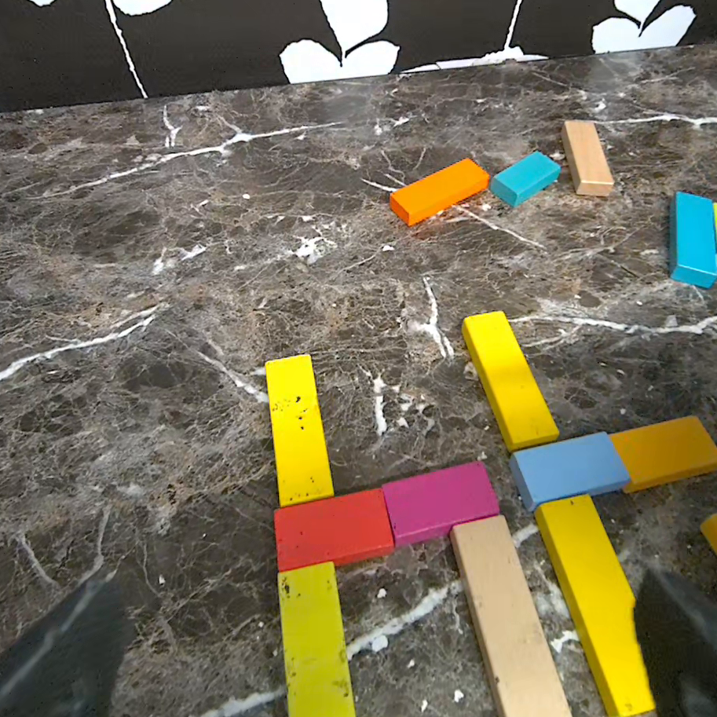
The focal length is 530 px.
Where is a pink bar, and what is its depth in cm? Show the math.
Location: (440, 499)
Endpoints: (389, 516), (493, 489)
Size in the image = sqrt((493 - 389)^2 + (516 - 489)^2) = 107 px
Real size: about 5.9 cm
Depth = focal length * real size / size in the image = 530 * 5.9 / 107 = 29.2 cm
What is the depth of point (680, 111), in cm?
57.0
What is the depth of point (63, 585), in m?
0.271
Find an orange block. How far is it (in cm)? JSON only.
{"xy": [451, 185], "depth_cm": 46.0}
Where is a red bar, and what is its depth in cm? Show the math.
Location: (331, 529)
Endpoints: (277, 542), (389, 521)
Size in the image = sqrt((389 - 277)^2 + (542 - 521)^2) = 114 px
Real size: about 5.9 cm
Depth = focal length * real size / size in the image = 530 * 5.9 / 114 = 27.4 cm
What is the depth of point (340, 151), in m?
0.507
